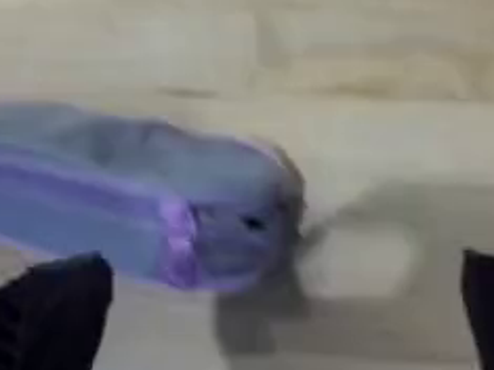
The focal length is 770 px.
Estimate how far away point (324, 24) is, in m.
0.409
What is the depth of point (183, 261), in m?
0.315
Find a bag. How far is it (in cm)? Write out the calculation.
Location: (51, 179)
Edge pixels: (44, 251), (78, 108)
Span in pixels = √((78 − 44)² + (251 − 108)²) = 147 px
True span ≈ 6.7 cm
Depth = focal length × true span ÷ span in pixels = 770 × 6.7 ÷ 147 = 35.1 cm
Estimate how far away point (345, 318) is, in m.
0.397
